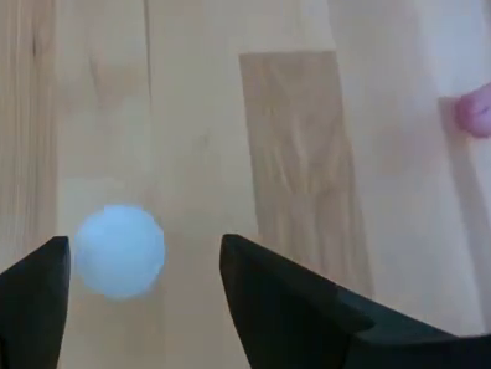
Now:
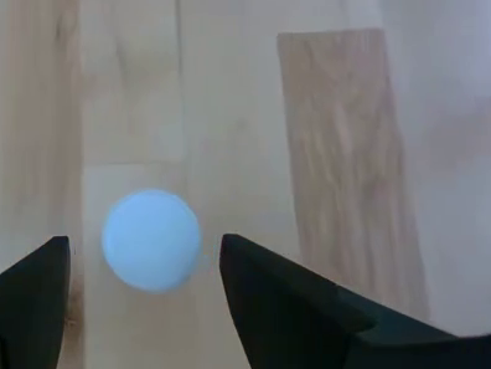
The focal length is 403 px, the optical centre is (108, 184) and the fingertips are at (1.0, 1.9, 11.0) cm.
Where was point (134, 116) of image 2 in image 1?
[106, 130]
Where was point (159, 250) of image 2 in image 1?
[126, 260]
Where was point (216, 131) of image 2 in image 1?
[182, 146]
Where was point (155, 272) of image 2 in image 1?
[125, 282]
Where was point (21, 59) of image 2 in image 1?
out of view
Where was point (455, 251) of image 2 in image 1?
[399, 253]
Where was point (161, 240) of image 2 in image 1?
[129, 250]
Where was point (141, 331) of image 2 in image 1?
[115, 337]
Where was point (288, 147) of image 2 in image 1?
[250, 160]
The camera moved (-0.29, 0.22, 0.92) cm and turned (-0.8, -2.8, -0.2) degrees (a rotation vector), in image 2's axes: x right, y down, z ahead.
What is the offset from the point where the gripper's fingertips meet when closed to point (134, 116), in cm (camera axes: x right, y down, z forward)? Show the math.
Same point in image 1: (106, 130)
Lens distortion: small
Corrected for the turn = (106, 130) rotated by (0.8, 2.8, 0.2) degrees = (126, 124)
Disparity in x = 126 - 134 = -8 px, too small to triangulate
Estimated depth ≈ 17.5 cm
Right of the camera = (x - centre x) · depth / focal length = (134 - 108) · 17.5 / 403 = 1.1 cm
Down from the camera = (y - centre y) · depth / focal length = (116 - 184) · 17.5 / 403 = -3.0 cm
Offset = (right, down, depth) - fingertips = (1.1, -3.0, 17.5) - (1.0, 1.9, 11.0) = (0.1, -4.9, 6.5) cm
Is that point where the fingertips would close? no
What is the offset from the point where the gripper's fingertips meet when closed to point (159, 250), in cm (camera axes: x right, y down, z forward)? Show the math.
Same point in image 1: (126, 260)
Lens distortion: small, but there's too little parallax to triangulate reliably
Estimated depth ≈ 10.3 cm
Right of the camera = (x - centre x) · depth / focal length = (159 - 108) · 10.3 / 403 = 1.3 cm
Down from the camera = (y - centre y) · depth / focal length = (250 - 184) · 10.3 / 403 = 1.7 cm
Offset = (right, down, depth) - fingertips = (1.3, 1.7, 10.3) - (1.0, 1.9, 11.0) = (0.3, -0.2, -0.7) cm
Is that point where the fingertips would close? yes
